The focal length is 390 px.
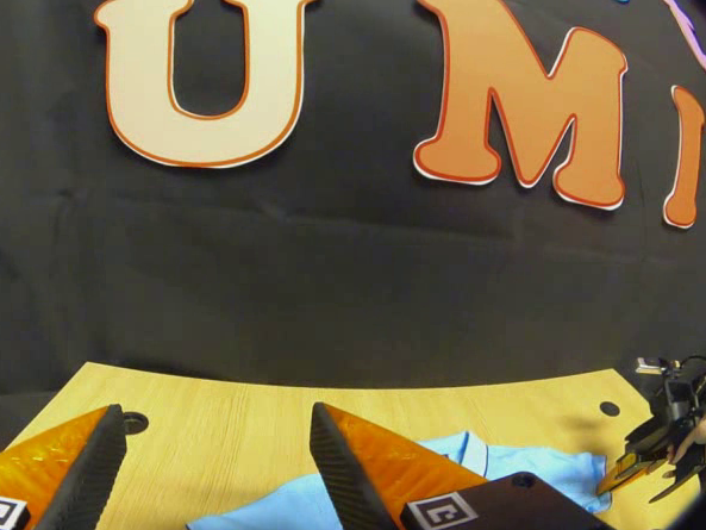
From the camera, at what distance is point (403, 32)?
38.9 centimetres

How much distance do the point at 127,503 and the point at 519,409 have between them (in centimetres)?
60.3

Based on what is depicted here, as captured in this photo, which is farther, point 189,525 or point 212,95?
point 212,95

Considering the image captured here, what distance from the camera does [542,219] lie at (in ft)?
1.571

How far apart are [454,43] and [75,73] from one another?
0.532 metres

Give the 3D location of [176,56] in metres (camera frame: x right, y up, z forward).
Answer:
(-0.204, 0.317, 0.391)

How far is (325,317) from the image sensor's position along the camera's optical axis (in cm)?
54.9

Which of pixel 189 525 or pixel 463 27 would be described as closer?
pixel 189 525

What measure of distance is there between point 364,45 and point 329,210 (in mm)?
243

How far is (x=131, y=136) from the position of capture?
425 mm

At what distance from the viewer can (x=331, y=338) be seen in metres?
0.567

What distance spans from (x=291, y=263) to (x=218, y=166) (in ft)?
0.579

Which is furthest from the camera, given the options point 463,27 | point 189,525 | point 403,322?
point 403,322

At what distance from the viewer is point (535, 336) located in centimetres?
56.9

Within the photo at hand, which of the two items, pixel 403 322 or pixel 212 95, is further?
pixel 403 322

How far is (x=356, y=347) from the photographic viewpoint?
0.580m

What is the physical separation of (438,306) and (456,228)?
13.3cm

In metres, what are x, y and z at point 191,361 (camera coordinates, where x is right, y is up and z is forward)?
(-0.252, -0.180, 0.553)

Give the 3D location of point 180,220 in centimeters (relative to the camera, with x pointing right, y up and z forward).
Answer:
(-23.4, 7.0, 47.9)

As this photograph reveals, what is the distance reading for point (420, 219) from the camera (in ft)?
1.606

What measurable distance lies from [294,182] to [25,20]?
52.8 cm

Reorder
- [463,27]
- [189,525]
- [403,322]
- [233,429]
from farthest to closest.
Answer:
[403,322]
[233,429]
[463,27]
[189,525]

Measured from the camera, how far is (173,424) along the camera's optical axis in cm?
44.5
